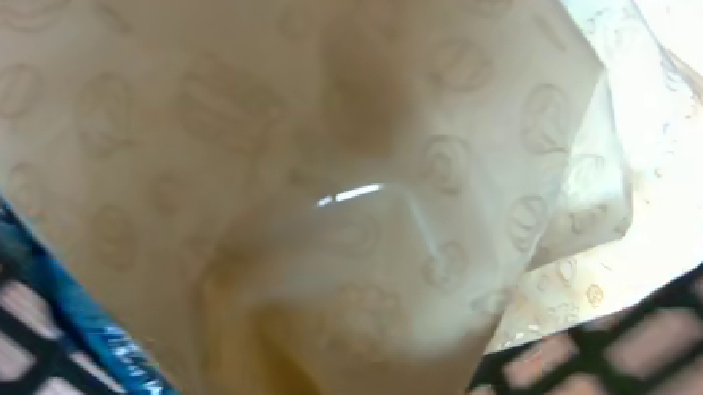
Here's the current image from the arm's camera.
nearest to cam (the blue packet at (101, 333)|point (27, 254)) = the blue packet at (101, 333)
point (628, 363) compared to point (512, 383), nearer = point (628, 363)
camera-to-point (640, 355) distance = 6.5 inches
point (671, 367) depth value = 6.2 inches
sensor-to-point (7, 320) distance = 7.2 inches
measured depth of point (641, 375) = 6.4 inches
